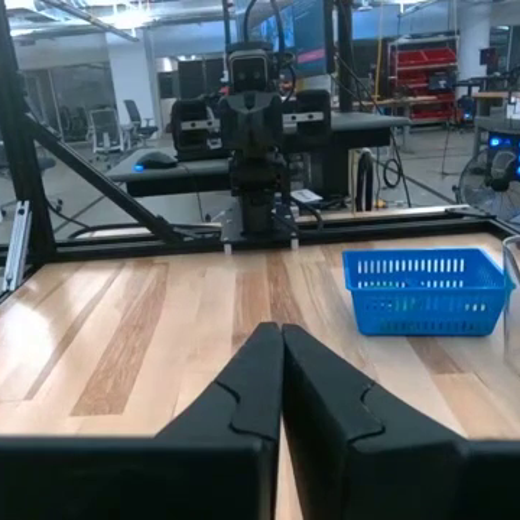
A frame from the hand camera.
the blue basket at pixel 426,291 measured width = 13.8 cm
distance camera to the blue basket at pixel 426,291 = 44.3 cm
